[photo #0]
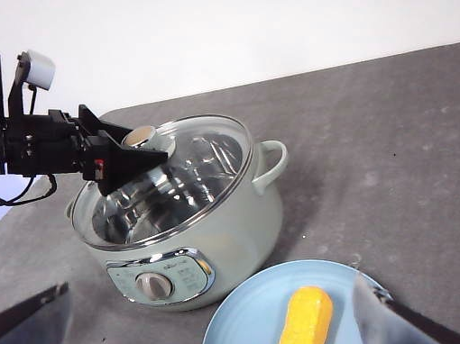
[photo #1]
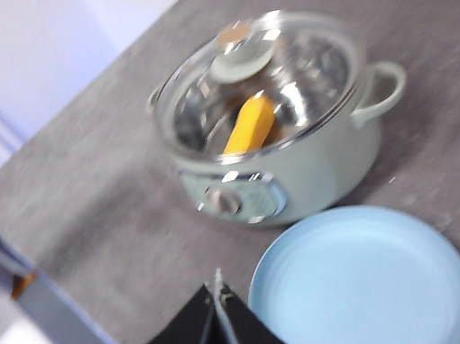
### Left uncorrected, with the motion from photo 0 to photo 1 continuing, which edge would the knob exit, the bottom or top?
top

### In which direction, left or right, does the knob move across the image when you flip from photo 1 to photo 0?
left

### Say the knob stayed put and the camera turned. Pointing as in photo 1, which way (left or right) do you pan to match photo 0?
right

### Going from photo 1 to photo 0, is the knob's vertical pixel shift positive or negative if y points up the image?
negative

